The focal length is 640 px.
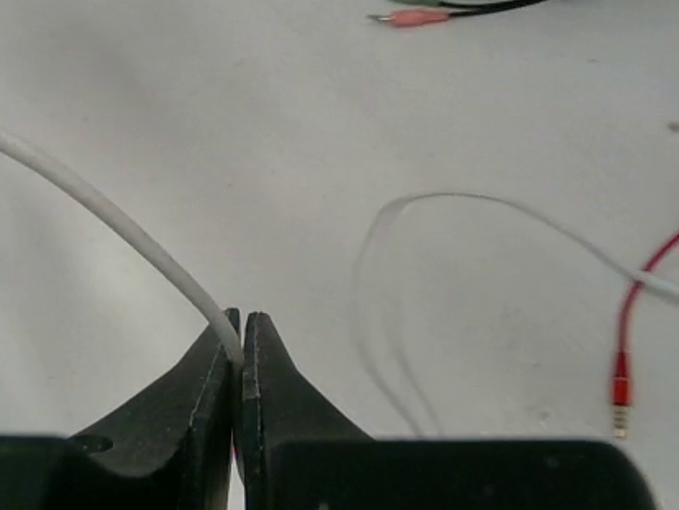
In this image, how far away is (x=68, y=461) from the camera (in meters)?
0.032

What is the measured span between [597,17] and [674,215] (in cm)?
12.1

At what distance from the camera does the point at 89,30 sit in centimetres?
47.2

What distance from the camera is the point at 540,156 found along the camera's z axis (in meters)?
0.344

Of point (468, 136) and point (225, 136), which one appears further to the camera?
point (225, 136)

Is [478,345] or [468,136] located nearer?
[478,345]

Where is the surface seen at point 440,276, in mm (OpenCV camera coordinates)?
(51, 11, 335)

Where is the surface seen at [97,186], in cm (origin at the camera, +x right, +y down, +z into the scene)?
(-16.2, -4.6, 41.6)

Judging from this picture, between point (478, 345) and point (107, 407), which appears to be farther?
point (107, 407)

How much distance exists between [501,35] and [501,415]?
212 millimetres

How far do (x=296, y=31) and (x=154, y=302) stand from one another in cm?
19.6

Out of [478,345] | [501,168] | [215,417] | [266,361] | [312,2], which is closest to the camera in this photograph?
[215,417]

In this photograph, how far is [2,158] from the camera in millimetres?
450

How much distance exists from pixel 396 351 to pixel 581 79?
6.88 inches

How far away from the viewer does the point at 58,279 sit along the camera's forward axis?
39.8cm

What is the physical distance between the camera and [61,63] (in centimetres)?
46.8

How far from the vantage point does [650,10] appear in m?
0.357

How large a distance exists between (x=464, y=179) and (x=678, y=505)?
6.95 inches

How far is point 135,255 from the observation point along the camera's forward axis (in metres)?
0.389

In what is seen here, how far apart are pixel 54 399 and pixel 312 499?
1.257ft

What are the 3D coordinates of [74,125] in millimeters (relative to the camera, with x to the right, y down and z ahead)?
(-189, -93, 441)

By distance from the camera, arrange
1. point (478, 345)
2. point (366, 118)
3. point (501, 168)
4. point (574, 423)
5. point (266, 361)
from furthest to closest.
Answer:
point (366, 118) > point (501, 168) > point (478, 345) > point (574, 423) > point (266, 361)

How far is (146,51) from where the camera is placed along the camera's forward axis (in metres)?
0.447
